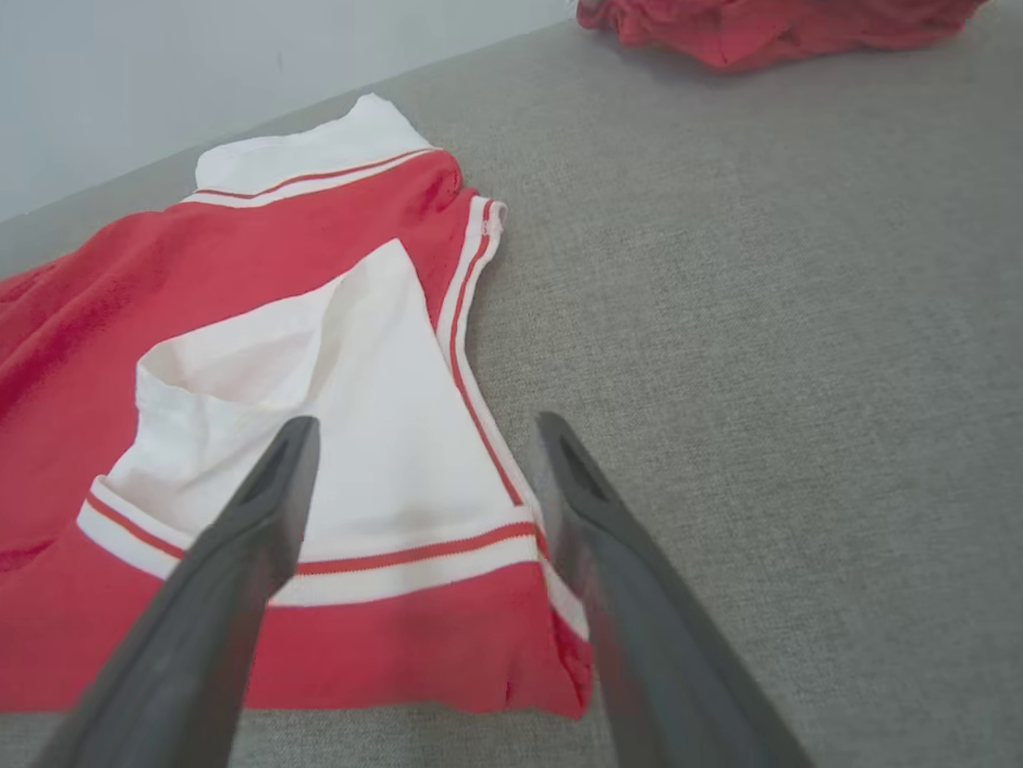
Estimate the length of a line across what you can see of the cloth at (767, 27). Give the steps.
Real size ≈ 19.2 cm
Edges: (588, 27), (960, 27)
Size in pixels = 960 − 588 = 372 px
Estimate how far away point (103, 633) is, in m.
0.16
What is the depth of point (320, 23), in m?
0.52
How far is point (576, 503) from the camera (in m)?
0.09
